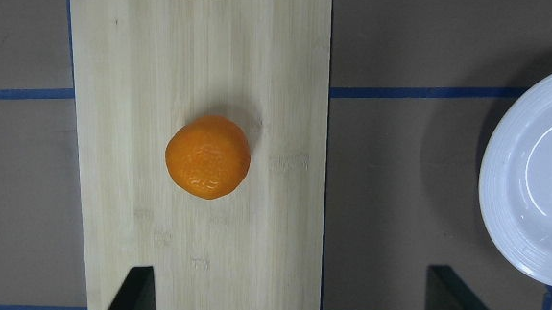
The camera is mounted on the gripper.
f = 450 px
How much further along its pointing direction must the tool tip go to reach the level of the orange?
Roughly 8.1 in.
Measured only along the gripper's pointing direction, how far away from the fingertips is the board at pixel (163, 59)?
Roughly 10.6 in.
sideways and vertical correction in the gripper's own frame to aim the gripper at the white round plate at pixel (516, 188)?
9.3 in right, 1.5 in down.
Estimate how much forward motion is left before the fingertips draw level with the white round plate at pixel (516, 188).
Roughly 10.2 in.
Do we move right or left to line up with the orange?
Left.
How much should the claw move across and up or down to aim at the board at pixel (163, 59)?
3.9 in left, 3.3 in up.
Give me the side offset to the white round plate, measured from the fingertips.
9.3 in right.
